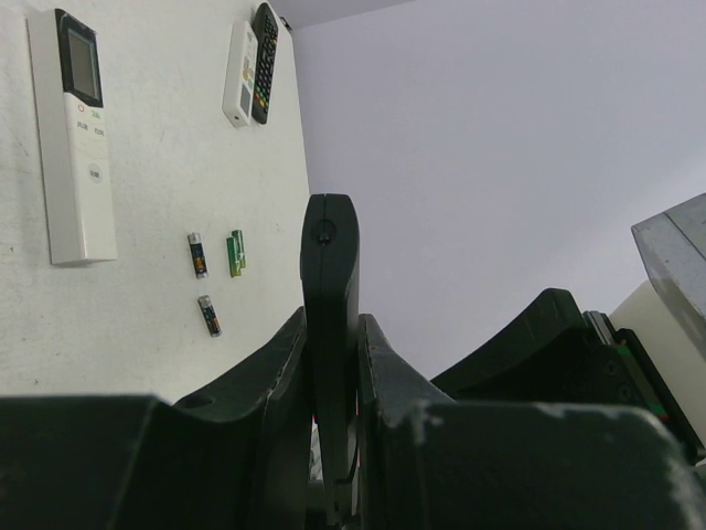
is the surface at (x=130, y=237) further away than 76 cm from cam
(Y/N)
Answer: N
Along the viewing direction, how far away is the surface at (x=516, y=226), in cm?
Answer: Approximately 76.8 cm.
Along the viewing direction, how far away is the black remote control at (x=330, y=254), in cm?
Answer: That's 9.7 cm.
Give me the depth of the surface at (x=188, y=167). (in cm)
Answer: I'd say 41.5 cm.
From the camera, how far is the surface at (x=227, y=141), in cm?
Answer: Maybe 50.4 cm.
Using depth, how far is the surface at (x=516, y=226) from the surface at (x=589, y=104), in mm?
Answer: Straight line: 241 mm.
